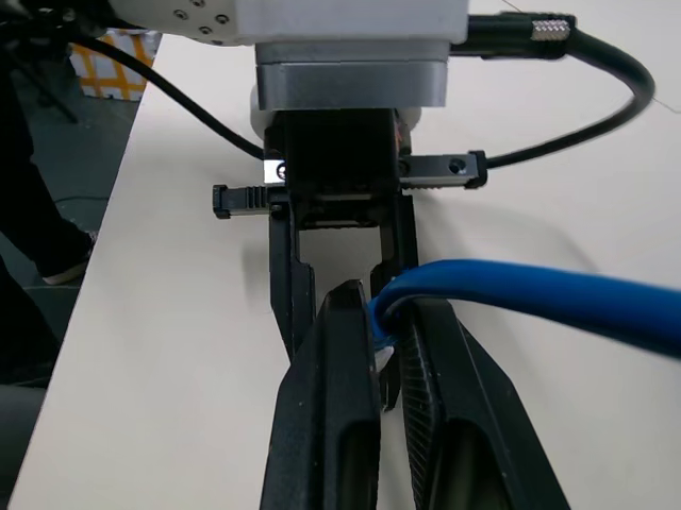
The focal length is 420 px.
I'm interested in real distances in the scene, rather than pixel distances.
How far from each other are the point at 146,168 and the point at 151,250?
0.070 m

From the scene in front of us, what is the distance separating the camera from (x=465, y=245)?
0.212 metres

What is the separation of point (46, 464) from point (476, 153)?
0.613ft

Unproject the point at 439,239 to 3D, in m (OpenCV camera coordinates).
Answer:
(0.052, -0.009, 0.215)

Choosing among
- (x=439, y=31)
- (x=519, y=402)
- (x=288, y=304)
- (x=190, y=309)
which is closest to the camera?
(x=519, y=402)

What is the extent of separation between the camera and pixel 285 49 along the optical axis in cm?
8.8

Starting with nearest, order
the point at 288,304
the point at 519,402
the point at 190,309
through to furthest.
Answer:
the point at 519,402
the point at 288,304
the point at 190,309

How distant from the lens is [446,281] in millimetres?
65

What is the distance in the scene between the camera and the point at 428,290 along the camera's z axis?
69 mm

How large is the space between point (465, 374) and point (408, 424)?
1.6 centimetres

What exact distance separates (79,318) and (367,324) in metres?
0.162

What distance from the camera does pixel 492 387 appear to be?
65mm

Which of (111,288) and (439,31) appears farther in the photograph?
(111,288)

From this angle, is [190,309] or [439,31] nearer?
[439,31]

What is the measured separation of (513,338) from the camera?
175 mm

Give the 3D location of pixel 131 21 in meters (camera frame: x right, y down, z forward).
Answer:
(-0.089, -0.102, 0.178)

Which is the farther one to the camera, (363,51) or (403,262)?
(403,262)

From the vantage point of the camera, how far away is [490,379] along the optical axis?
6.6 centimetres

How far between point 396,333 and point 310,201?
2.82 inches

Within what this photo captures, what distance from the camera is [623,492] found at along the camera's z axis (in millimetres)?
139

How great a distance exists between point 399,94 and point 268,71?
0.029 metres

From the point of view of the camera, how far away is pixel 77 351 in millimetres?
172

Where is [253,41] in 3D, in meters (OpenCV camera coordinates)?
(-0.018, -0.046, 0.088)
